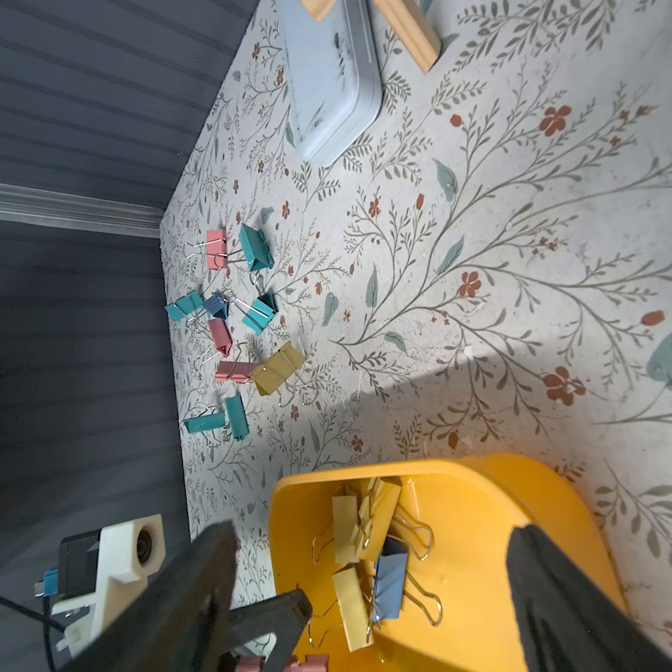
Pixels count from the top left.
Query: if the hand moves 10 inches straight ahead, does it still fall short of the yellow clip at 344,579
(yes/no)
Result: No
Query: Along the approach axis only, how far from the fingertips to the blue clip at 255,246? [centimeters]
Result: 35
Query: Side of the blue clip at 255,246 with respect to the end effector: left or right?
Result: left
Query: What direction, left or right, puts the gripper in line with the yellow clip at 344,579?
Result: left
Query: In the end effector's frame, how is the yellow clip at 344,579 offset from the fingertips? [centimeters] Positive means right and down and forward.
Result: -3, 21, 12
